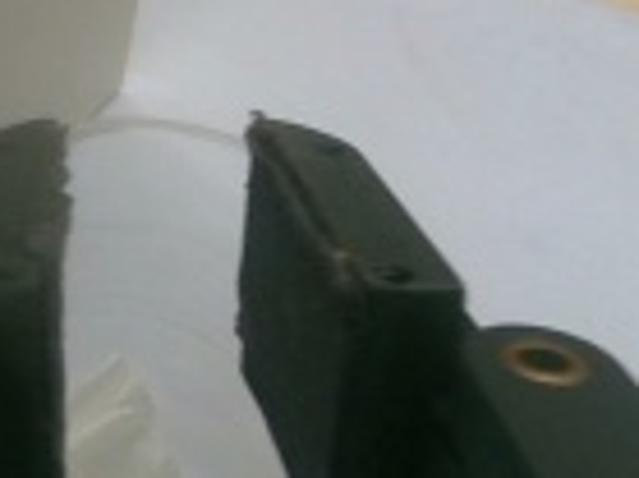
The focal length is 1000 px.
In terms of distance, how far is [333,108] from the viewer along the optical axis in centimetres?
29.8

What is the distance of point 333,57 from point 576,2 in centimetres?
9.7

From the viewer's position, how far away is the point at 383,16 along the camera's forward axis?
0.33 metres

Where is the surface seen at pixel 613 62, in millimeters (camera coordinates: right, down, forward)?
(90, -57, 344)

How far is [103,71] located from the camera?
0.25m

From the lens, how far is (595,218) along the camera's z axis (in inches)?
11.69

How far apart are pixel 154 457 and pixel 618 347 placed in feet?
0.47

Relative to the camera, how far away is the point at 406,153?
0.29 meters

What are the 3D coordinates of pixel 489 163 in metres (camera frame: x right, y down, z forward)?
(0.045, -0.022, 0.300)

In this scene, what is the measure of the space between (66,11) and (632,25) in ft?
0.70

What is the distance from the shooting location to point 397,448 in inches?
3.28

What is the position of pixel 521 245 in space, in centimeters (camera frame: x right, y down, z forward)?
(5.0, 0.1, 28.3)

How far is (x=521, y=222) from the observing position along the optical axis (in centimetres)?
28.9

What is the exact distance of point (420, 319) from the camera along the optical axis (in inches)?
3.10

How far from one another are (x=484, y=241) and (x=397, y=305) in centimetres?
20.5

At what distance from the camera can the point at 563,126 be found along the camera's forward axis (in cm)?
31.7

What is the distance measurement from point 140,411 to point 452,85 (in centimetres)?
18.4
